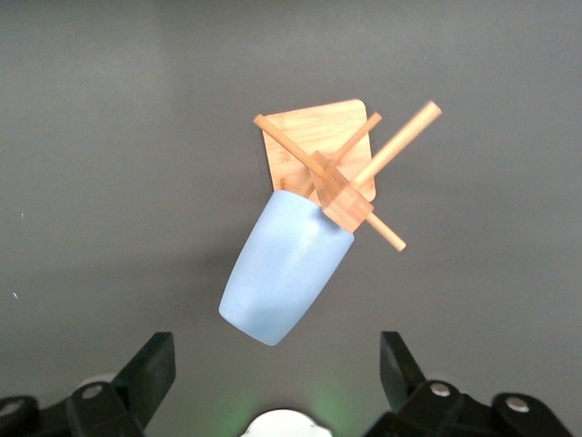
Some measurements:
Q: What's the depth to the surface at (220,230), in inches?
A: That's 23.4 in.
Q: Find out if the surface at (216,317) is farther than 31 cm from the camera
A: Yep.
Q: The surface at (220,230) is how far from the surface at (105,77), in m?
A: About 0.294 m.
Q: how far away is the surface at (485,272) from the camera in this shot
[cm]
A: Somewhere near 61.8 cm.
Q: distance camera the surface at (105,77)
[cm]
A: Roughly 53.5 cm.
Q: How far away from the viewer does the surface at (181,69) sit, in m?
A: About 0.534 m.
